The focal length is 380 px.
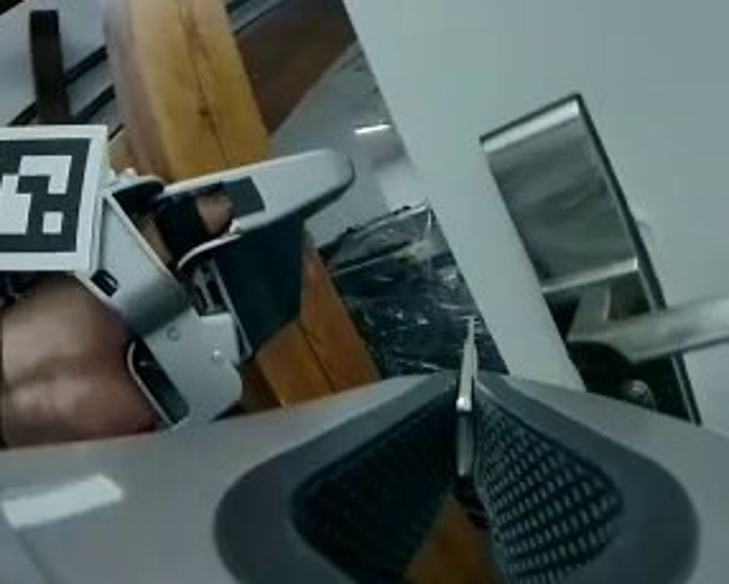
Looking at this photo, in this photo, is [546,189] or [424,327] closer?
[546,189]

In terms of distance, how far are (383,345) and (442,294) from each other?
0.857ft

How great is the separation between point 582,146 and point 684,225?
0.251 feet

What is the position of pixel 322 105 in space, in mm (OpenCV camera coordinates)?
(-398, -1456, 2922)

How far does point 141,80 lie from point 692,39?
0.587 meters

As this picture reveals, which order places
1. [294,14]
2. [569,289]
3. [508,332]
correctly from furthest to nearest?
[294,14] > [508,332] > [569,289]

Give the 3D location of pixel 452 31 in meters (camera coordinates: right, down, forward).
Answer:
(0.048, -0.162, 0.201)

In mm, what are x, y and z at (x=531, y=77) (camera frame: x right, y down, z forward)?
(92, -123, 184)

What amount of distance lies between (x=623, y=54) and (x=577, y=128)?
49 mm

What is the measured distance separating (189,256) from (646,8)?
26.3 centimetres

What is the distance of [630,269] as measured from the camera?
189 mm

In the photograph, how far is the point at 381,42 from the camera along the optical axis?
0.238m

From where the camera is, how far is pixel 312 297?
554 millimetres

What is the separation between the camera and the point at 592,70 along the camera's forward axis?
0.159m

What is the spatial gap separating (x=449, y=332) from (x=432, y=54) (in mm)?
867

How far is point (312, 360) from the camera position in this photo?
1.844 feet

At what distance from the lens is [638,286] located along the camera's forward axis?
7.51 inches

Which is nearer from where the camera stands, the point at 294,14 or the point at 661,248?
the point at 661,248

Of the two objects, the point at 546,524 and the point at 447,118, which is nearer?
the point at 546,524

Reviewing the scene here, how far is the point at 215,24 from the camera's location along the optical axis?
49.6 cm

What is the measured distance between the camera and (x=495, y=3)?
0.576 feet

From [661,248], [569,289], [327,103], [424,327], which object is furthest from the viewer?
[327,103]

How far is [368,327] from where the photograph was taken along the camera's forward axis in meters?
1.162
